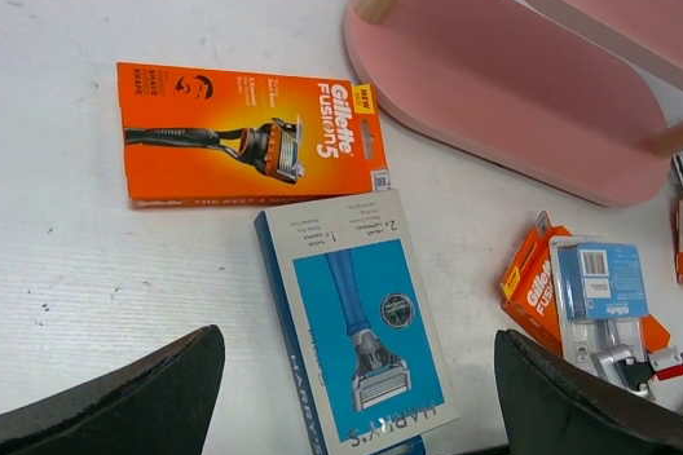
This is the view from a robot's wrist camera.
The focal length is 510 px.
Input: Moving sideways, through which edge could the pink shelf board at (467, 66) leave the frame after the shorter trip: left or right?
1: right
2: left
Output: 1: right
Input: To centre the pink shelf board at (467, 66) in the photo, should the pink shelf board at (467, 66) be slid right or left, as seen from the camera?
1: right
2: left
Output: 2: left
